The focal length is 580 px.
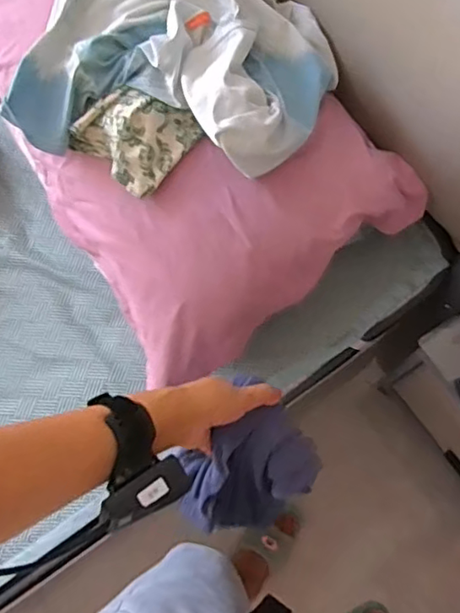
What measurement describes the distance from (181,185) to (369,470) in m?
0.961

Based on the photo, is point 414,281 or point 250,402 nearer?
point 250,402

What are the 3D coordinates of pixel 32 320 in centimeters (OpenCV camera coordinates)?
(-33.1, 2.2, 102.3)

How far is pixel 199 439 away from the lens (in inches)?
21.81

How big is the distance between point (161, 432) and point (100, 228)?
34.4 centimetres

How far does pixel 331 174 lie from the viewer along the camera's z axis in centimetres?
71.1

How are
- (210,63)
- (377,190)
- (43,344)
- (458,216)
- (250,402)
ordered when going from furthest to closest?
(43,344)
(458,216)
(377,190)
(210,63)
(250,402)

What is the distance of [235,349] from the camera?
0.799 metres

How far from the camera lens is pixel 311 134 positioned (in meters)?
0.728

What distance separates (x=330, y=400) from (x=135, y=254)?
4.319 ft

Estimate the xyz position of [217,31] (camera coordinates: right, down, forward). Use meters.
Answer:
(-0.016, -0.341, 0.702)

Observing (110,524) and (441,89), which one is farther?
(441,89)

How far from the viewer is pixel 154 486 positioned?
48.7 centimetres

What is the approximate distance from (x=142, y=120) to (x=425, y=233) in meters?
0.551

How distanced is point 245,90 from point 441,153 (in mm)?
316

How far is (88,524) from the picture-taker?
0.949 meters

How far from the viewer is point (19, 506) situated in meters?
0.436

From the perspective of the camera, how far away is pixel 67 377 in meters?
0.969

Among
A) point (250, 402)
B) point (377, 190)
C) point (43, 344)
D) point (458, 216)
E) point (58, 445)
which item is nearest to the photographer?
point (58, 445)

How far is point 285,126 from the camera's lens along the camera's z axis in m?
0.663

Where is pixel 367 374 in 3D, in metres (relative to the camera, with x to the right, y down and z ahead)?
(0.459, 0.226, 1.915)

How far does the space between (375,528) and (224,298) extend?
947 millimetres
